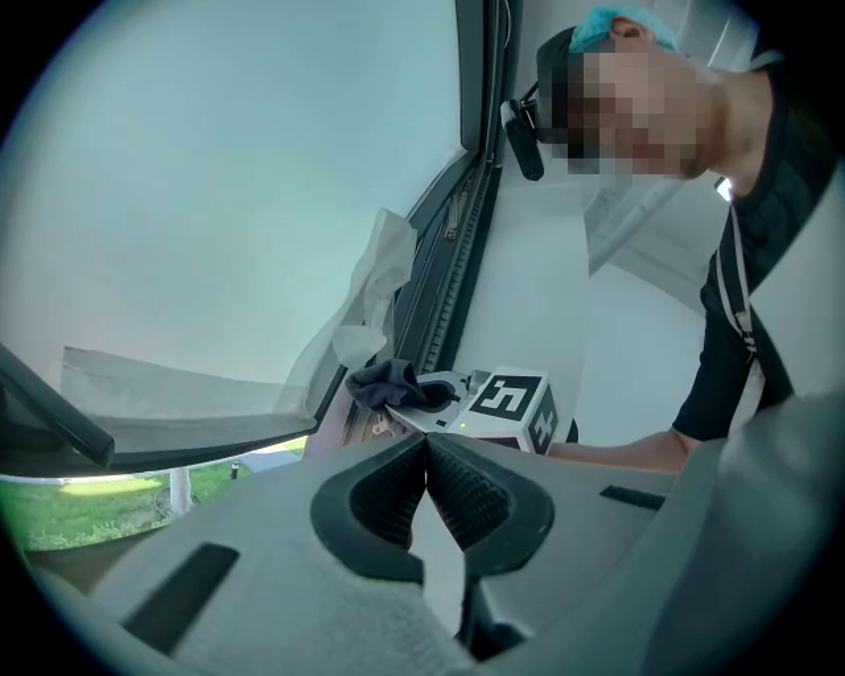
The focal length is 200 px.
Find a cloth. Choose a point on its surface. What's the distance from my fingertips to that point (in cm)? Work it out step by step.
Where the fingertips would meet: at (435, 426), depth ≈ 11.0 cm
Cloth: at (383, 383), depth ≈ 23.2 cm
Forward = object depth - fingertip depth = 23.2 - 11.0 = 12.2 cm
Right of the fingertips ≈ -5.4 cm
Down from the fingertips ≈ 0.4 cm
Distance = √(forward² + right² + down²) = √(12.2² + (-5.4)² + 0.4²) = 13.3 cm
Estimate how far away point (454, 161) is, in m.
0.419
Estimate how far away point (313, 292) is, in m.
0.250
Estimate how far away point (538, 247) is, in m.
0.405
